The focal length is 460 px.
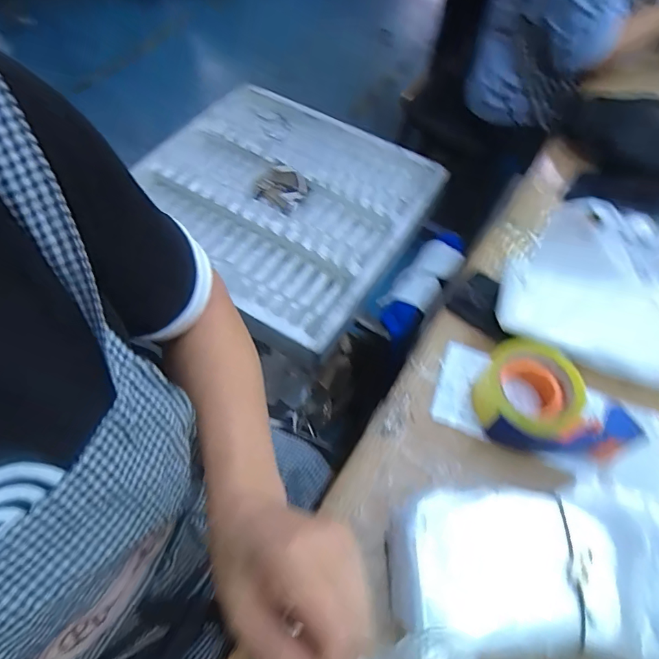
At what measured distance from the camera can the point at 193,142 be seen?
3.379 ft

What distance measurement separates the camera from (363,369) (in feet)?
3.54

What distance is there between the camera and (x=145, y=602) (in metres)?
0.40

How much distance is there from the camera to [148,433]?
275 millimetres

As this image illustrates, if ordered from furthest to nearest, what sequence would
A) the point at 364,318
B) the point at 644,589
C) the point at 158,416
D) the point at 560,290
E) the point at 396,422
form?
the point at 364,318, the point at 560,290, the point at 396,422, the point at 644,589, the point at 158,416

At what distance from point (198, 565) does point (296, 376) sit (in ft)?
2.35

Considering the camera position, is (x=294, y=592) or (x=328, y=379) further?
(x=328, y=379)

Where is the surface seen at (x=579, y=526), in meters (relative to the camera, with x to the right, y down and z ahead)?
(0.222, 0.175, 0.410)

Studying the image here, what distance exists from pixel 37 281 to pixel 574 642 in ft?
1.51

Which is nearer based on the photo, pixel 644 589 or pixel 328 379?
pixel 644 589

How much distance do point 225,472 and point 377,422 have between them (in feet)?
0.79

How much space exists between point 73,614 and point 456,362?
17.38 inches

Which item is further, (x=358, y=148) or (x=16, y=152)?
(x=358, y=148)

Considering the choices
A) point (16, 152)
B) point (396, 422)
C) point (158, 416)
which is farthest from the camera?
point (396, 422)

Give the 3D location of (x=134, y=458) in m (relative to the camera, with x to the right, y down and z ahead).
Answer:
(-0.112, 0.074, 0.266)

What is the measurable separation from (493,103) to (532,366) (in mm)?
779

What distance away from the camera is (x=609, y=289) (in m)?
0.55

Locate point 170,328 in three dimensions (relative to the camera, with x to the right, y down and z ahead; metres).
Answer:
(-0.121, -0.001, 0.352)

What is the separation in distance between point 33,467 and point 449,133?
1.26 meters

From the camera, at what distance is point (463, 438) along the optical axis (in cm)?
51.0

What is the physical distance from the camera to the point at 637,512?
39.2 cm

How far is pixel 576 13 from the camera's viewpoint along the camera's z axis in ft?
2.61

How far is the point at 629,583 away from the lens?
14.75 inches
